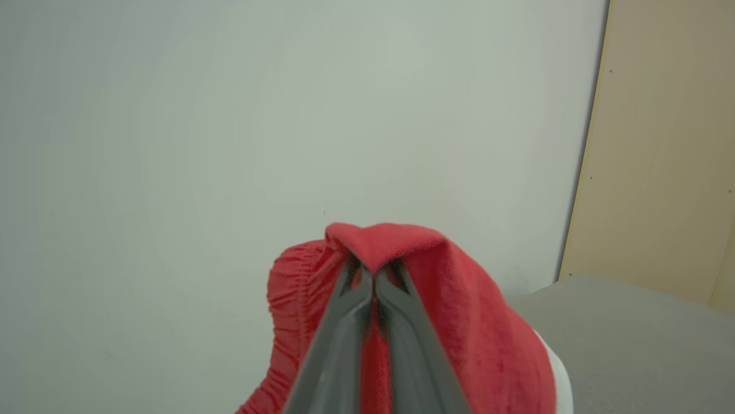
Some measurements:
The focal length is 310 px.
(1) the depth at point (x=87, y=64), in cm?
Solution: about 44.3cm
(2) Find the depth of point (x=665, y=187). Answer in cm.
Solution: about 109.6cm
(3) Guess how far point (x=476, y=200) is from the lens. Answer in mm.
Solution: about 1058mm
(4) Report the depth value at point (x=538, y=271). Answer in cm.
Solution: about 143.6cm
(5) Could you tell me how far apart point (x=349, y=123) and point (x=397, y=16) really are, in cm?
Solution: about 28.8cm
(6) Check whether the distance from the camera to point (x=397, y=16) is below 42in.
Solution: yes
